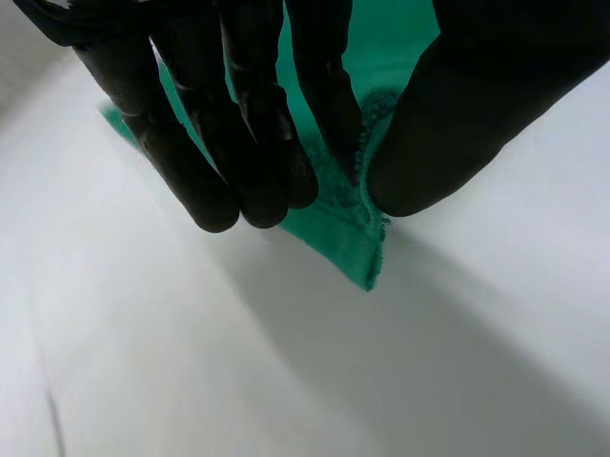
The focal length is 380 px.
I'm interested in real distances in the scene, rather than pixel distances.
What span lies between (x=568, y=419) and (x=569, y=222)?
0.097 metres

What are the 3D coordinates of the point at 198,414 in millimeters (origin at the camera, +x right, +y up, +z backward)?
(-65, -111, -226)

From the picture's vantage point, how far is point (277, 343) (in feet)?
0.742

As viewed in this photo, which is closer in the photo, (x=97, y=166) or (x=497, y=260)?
(x=497, y=260)

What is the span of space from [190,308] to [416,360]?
0.498 feet

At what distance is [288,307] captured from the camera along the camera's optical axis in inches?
9.17

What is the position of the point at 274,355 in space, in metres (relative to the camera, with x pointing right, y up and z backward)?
(-0.019, -0.074, -0.224)

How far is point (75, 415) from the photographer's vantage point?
0.256 m

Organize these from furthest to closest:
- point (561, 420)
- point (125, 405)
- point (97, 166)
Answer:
point (97, 166)
point (125, 405)
point (561, 420)

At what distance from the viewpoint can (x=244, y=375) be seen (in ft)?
0.740

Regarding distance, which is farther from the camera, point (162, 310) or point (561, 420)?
point (162, 310)

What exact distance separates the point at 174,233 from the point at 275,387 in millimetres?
144

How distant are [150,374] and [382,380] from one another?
154 millimetres

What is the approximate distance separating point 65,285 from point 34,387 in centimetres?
7.9

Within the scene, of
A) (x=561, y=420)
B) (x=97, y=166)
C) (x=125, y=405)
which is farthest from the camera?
(x=97, y=166)

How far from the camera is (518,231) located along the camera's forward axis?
8.04 inches

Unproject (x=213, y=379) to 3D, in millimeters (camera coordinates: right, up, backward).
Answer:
(-58, -92, -231)

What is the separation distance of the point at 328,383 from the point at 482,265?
4.21 inches

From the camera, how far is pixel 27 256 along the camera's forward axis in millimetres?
339

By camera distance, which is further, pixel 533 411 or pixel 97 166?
pixel 97 166

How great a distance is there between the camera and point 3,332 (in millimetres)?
308

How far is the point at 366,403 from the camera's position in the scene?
19.7 cm

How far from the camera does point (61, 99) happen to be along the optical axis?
19.02 inches
